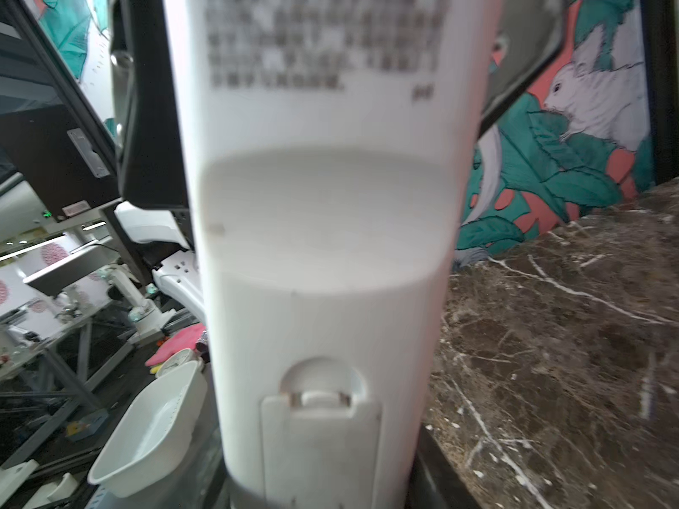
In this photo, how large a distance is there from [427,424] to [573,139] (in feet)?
1.991

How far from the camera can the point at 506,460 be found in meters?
0.301

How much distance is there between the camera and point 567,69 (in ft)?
1.922

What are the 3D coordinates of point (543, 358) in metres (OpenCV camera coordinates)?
(0.256, 0.124, 0.383)

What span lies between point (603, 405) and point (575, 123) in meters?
0.528

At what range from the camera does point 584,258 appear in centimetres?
51.1

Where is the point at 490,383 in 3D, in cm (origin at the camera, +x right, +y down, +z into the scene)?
(19.2, 15.7, 38.2)

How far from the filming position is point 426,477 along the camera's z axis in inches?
2.58

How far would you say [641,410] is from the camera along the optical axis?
11.67 inches

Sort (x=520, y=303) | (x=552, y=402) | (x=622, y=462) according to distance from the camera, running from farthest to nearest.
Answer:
(x=520, y=303) → (x=552, y=402) → (x=622, y=462)

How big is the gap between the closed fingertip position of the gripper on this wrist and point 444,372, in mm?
383

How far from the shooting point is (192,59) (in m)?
0.040

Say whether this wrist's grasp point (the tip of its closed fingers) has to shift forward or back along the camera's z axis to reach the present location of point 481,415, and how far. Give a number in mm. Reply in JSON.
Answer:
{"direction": "forward", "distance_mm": 258}

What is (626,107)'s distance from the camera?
0.609m

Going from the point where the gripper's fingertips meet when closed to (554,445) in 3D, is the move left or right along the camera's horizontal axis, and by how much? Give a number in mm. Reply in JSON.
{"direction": "right", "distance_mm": 222}

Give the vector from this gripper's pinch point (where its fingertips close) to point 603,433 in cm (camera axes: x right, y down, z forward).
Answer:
(26.1, 10.7, 19.9)

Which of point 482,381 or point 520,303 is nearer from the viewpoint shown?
point 482,381

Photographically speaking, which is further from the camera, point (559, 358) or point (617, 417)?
point (559, 358)

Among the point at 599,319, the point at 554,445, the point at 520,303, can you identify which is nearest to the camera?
the point at 554,445

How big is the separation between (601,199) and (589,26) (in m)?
0.309

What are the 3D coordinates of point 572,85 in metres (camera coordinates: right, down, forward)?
(0.438, -0.300, 0.594)

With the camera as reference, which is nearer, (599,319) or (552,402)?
(552,402)

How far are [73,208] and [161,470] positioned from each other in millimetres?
827

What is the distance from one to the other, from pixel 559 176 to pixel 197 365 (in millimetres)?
865

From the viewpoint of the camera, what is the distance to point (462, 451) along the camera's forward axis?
0.240ft

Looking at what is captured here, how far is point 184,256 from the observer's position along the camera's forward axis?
413 mm

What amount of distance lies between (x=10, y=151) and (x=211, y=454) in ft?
2.830
